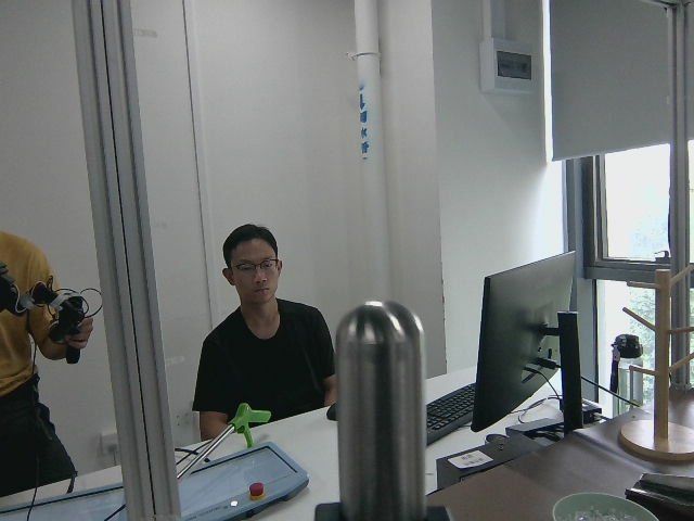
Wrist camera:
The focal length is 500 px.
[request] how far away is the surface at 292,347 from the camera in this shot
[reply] 173 centimetres
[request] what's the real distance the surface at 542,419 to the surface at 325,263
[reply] 175 centimetres
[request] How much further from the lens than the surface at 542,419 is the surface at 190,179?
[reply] 123 centimetres
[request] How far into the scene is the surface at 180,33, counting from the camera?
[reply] 245 centimetres
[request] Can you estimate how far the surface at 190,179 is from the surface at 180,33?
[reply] 71 centimetres
